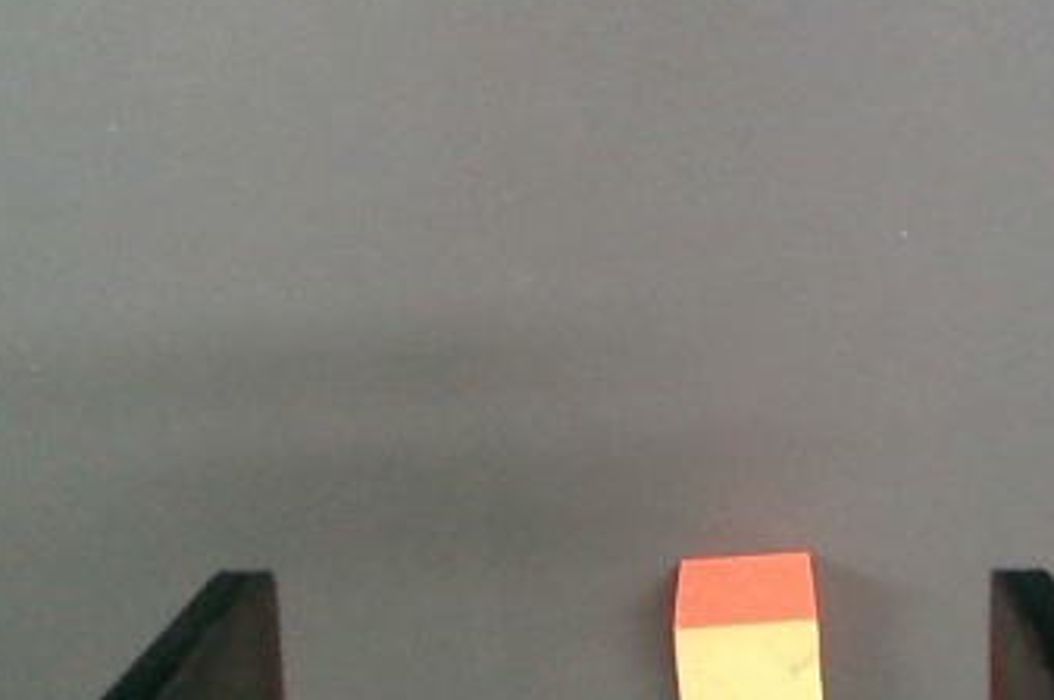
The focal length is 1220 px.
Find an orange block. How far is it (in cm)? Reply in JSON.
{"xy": [749, 654], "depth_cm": 50.8}
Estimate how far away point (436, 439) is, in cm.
55.5
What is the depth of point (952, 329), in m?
0.537
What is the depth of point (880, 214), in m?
0.529
